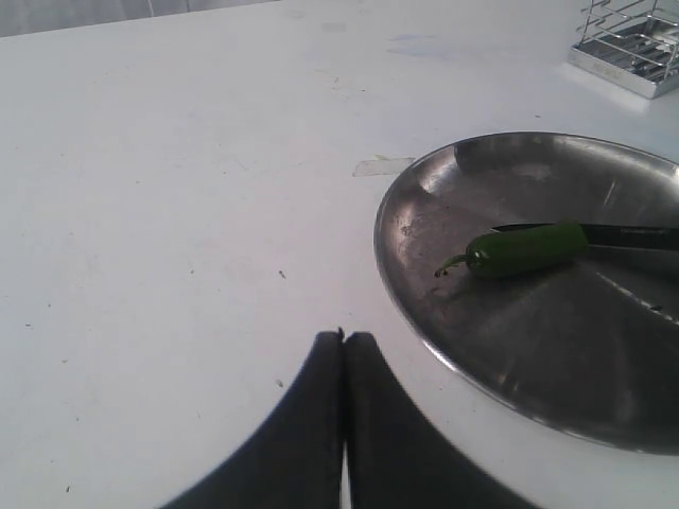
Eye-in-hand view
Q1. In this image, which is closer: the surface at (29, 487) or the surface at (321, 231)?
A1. the surface at (29, 487)

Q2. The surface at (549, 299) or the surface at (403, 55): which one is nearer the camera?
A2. the surface at (549, 299)

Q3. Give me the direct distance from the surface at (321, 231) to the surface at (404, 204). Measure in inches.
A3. 2.4 inches

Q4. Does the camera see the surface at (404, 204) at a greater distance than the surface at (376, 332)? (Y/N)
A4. Y

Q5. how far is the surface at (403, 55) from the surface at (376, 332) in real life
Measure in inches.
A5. 14.8 inches

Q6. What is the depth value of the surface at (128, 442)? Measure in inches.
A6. 9.0 inches

